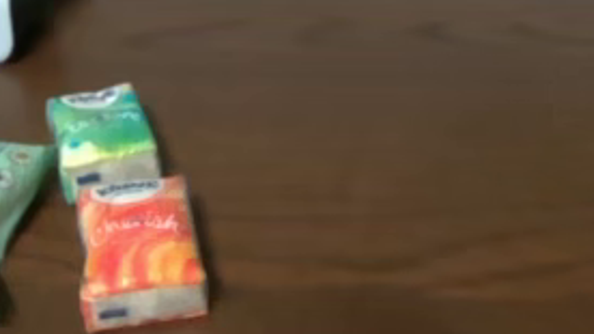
- width of the packet at (143, 287): 4.5 cm
- the packet at (143, 287) depth from viewpoint: 28.7 cm
